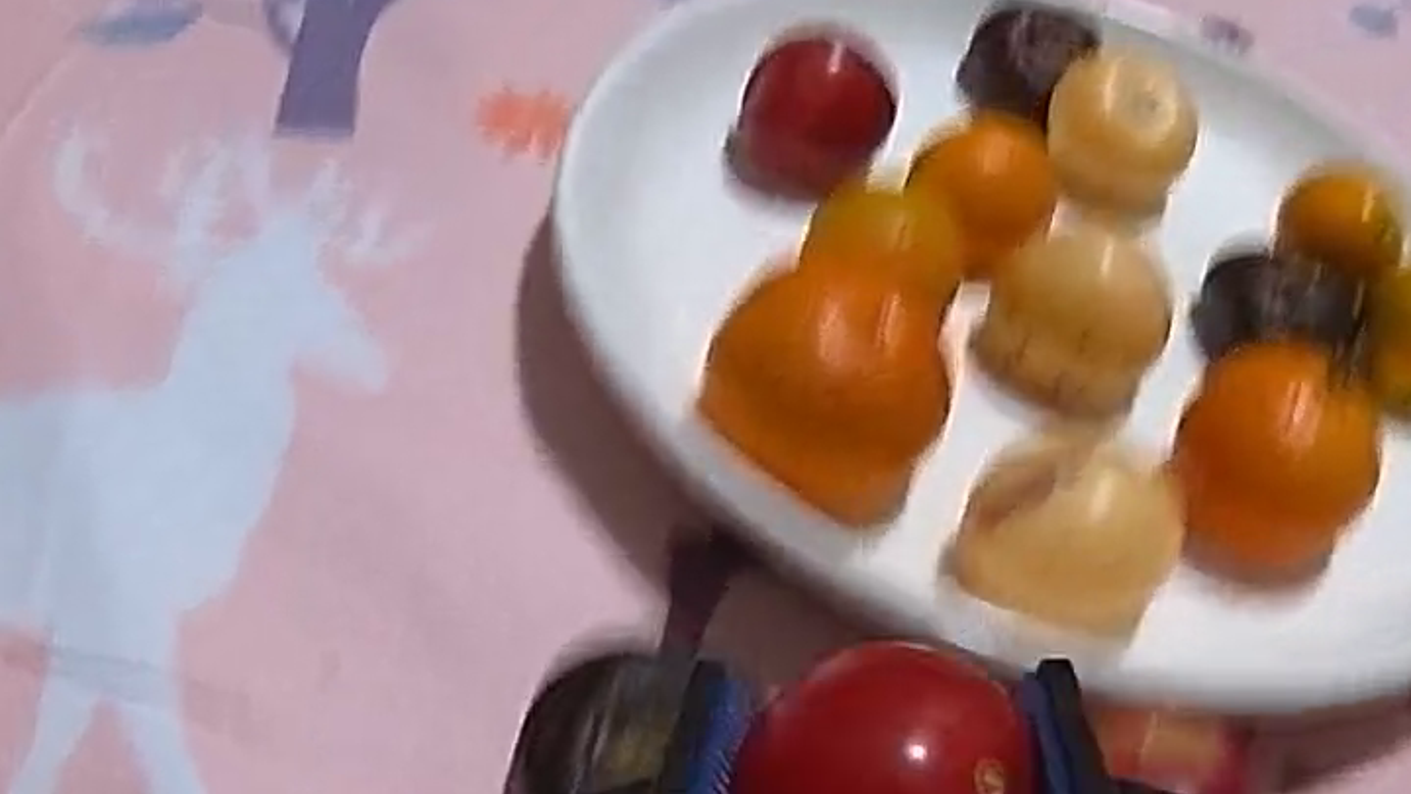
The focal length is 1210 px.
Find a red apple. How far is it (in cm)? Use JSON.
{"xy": [812, 124], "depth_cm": 29.0}
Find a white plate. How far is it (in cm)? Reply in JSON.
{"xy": [659, 240], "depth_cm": 27.4}
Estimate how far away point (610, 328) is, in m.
0.222
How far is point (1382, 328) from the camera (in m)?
0.293
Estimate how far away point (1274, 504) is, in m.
0.235
